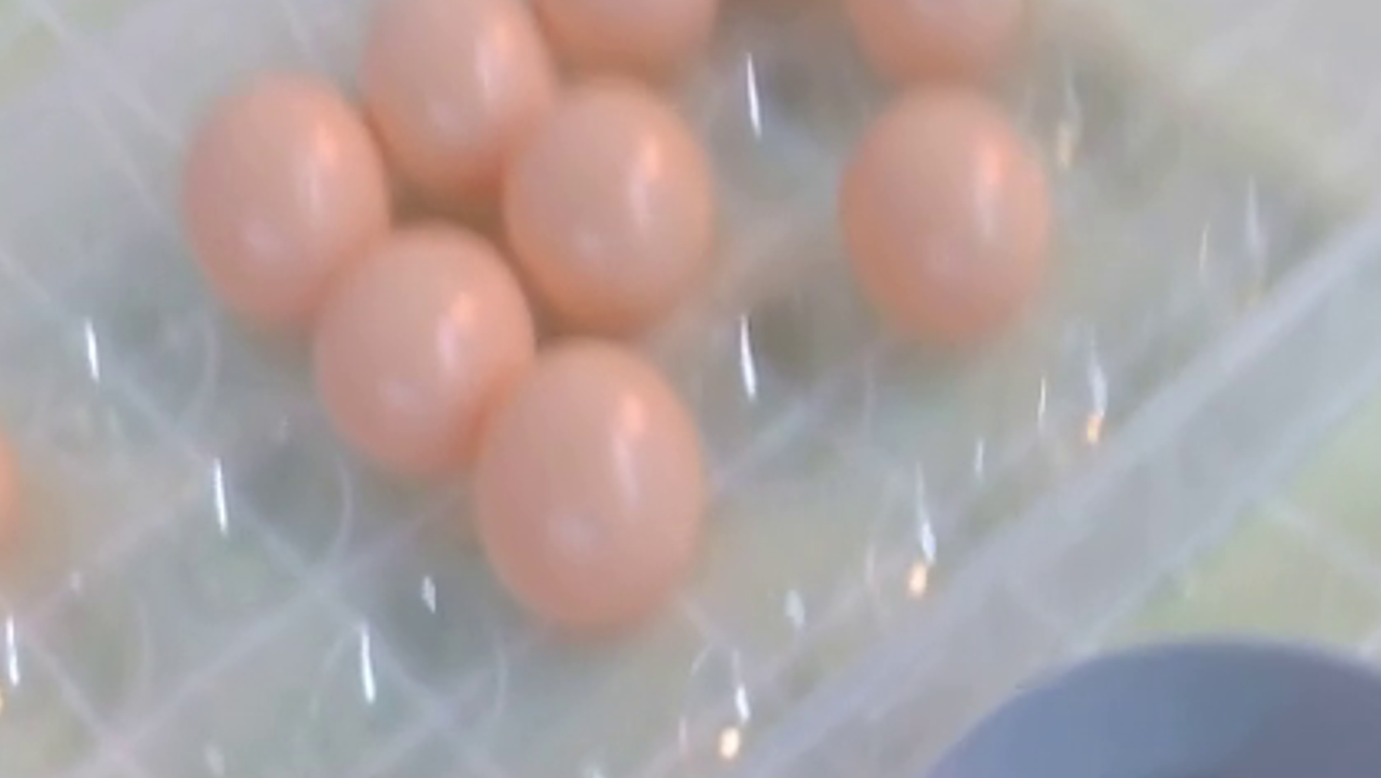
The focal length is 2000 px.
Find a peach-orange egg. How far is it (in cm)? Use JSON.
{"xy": [423, 328], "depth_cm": 39.0}
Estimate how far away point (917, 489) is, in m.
0.41
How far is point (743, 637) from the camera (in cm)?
39.4
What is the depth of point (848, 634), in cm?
39.2
